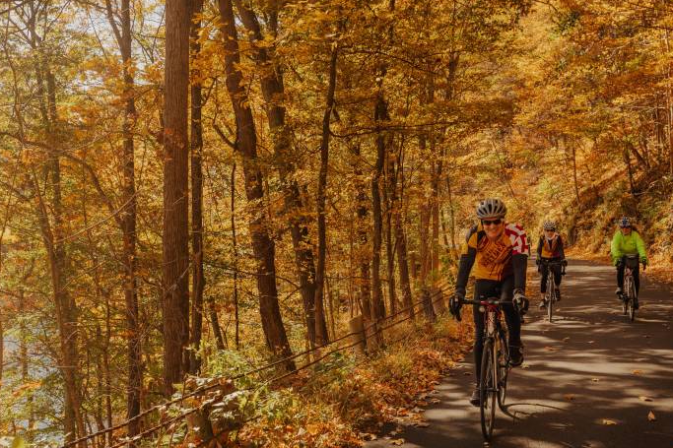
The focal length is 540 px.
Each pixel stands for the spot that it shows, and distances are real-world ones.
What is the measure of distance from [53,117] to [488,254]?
12040 mm

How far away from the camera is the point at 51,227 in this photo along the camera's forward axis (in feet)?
40.7

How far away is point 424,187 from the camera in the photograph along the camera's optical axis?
16.8m

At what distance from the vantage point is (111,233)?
12.8 m

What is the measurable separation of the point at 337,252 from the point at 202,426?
13457mm

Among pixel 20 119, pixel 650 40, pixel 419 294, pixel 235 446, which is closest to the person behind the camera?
pixel 235 446

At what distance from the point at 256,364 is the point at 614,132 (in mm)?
24680

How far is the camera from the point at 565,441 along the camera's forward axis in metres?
5.67

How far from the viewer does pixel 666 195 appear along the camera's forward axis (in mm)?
26033

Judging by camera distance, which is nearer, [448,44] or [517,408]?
[517,408]

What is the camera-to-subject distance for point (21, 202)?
14.0 meters

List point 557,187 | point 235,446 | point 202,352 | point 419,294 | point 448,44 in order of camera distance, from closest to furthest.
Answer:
1. point 235,446
2. point 202,352
3. point 448,44
4. point 419,294
5. point 557,187

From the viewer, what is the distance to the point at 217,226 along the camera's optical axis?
43.5ft

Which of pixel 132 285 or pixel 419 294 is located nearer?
pixel 132 285

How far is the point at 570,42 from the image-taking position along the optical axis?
22.7 meters

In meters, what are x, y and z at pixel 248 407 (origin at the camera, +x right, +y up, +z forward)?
(-1.01, -2.11, 6.26)

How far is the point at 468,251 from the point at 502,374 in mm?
1624

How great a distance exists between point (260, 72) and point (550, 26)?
18.4 meters

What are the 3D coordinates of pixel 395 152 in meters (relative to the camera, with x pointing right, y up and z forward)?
(1.71, 2.08, 15.62)

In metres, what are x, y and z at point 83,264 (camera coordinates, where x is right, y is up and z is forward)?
(-7.40, -1.18, 15.87)

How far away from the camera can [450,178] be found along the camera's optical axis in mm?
19837

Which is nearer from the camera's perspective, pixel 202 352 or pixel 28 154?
pixel 202 352

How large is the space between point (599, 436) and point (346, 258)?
13281 millimetres
